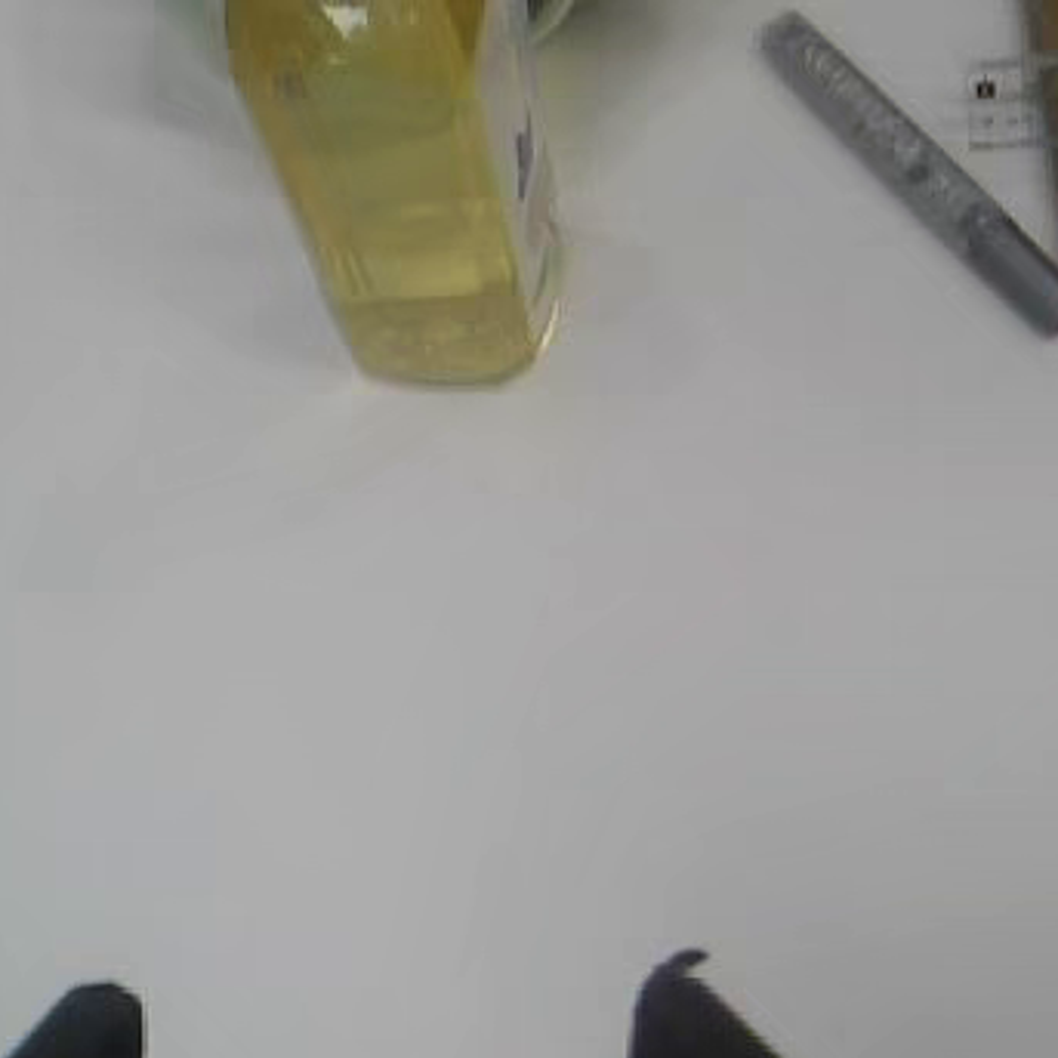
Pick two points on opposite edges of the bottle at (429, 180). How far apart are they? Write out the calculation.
Physical span ≈ 6.7 cm
Edges: (291, 203), (547, 162)
Span in pixels = √((547 - 291)² + (203 - 162)²) = 259 px
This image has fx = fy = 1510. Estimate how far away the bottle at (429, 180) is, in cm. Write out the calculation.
Depth = focal length · physical span / span in pixels = 1510 · 6.7 / 259 = 39.1 cm
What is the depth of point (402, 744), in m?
0.408
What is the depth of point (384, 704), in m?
0.414
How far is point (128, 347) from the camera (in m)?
0.472
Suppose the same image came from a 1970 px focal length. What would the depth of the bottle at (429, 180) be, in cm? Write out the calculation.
Depth = focal length · physical span / span in pixels = 1970 · 6.7 / 259 = 51.0 cm
